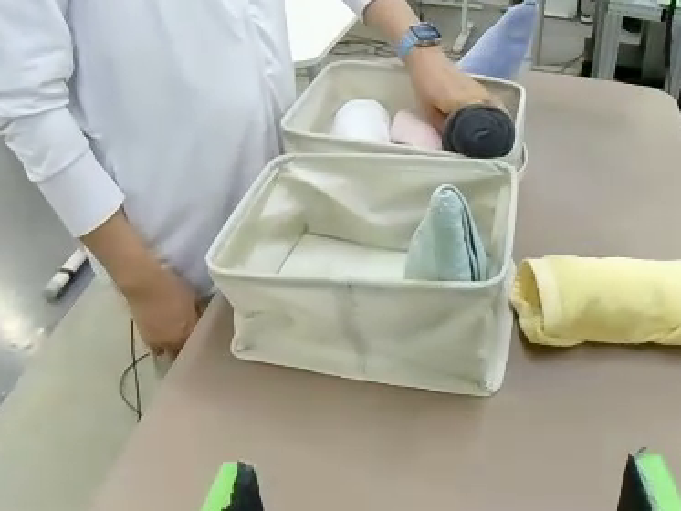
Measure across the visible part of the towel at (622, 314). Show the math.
True span ~ 8.8 cm
Opposite edges: (622, 260), (622, 344)
Span in the image = 344 - 260 = 84 px
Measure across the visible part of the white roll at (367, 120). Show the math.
True span ~ 7.5 cm
Opposite edges: (337, 116), (389, 123)
Span in the image = sqrt((389 - 337)**2 + (123 - 116)**2) = 52 px
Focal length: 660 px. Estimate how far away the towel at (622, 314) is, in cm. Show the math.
Depth = focal length * true span / span in the image = 660 * 8.8 / 84 = 69.1 cm
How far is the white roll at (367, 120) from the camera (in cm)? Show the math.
Depth = focal length * true span / span in the image = 660 * 7.5 / 52 = 95.2 cm
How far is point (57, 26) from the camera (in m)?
0.561
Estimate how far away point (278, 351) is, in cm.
64.5
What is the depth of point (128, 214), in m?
0.724
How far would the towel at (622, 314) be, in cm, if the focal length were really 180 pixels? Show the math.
Depth = focal length * true span / span in the image = 180 * 8.8 / 84 = 18.9 cm
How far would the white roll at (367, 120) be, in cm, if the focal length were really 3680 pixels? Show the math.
Depth = focal length * true span / span in the image = 3680 * 7.5 / 52 = 530.8 cm
